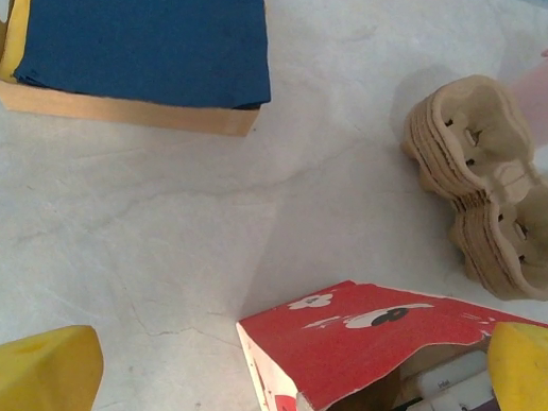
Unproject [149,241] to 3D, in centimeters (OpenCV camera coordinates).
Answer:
(-10.6, 3.1, 36.1)

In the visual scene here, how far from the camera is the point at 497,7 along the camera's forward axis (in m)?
0.553

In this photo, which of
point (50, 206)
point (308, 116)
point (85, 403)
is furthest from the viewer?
point (308, 116)

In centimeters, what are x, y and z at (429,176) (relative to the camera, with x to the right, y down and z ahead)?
(14.9, -2.8, 39.3)

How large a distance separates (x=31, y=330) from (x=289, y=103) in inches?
11.86

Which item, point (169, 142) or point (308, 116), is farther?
point (308, 116)

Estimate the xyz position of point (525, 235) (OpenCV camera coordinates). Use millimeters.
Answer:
(256, 30, 414)

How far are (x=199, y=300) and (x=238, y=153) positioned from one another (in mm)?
139

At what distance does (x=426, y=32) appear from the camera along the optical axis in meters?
0.505

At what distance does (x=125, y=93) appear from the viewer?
328 millimetres

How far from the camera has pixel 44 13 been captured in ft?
1.136

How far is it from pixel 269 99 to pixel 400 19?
0.866 ft

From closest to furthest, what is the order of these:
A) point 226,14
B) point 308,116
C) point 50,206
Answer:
point 50,206, point 226,14, point 308,116

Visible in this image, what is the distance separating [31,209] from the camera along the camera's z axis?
1.120 feet

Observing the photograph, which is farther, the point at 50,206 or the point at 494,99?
the point at 494,99

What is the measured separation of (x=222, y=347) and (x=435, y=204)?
26.8 cm

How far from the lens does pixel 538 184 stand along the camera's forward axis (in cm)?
39.0

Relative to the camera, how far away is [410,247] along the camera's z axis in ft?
1.407

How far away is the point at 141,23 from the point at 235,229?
20.1 cm

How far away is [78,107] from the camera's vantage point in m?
0.344

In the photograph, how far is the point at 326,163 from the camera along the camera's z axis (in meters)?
0.424

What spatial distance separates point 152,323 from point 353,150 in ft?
0.838

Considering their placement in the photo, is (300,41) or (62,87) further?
(300,41)
